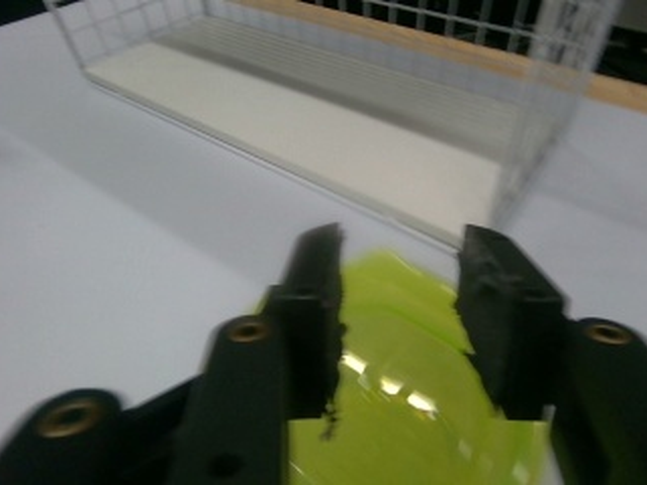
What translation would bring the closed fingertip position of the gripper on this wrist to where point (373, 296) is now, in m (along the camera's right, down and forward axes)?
(0.009, 0.022, 0.124)

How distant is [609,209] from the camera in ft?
0.869

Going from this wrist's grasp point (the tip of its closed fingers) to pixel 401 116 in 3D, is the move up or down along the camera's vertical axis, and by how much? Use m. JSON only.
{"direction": "up", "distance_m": 0.103}

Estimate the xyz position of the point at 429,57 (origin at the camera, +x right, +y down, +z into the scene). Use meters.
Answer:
(0.099, -0.173, 0.402)

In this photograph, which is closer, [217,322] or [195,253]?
[217,322]

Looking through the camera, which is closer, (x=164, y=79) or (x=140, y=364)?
(x=140, y=364)

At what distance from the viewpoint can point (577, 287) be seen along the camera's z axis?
0.746ft

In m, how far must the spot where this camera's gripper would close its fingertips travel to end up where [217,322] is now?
0.146

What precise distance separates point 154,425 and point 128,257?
0.224m

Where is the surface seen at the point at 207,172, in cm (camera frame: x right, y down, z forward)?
(-8.3, -5.0, 32.4)

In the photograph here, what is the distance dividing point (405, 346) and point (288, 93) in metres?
0.242

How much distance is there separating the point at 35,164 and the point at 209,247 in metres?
0.172

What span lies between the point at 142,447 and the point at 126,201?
0.888 ft

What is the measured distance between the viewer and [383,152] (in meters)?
0.302

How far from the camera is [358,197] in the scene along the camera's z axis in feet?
0.911

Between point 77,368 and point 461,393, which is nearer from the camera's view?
point 461,393

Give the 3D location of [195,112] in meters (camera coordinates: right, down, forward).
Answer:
(-0.101, -0.103, 0.356)

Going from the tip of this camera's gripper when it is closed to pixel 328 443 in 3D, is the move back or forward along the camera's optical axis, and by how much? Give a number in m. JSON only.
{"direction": "forward", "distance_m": 0.073}

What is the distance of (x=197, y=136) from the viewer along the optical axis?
35.7 centimetres

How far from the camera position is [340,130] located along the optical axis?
1.063ft

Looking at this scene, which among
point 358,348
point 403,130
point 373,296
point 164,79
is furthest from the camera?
point 164,79

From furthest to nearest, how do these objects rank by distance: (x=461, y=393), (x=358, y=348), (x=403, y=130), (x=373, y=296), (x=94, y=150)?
(x=94, y=150)
(x=403, y=130)
(x=373, y=296)
(x=358, y=348)
(x=461, y=393)

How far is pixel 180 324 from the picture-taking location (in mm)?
234

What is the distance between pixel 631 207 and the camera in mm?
265

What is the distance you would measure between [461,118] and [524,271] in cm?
27.5

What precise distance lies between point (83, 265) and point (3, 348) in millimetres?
57

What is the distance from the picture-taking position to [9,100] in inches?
16.33
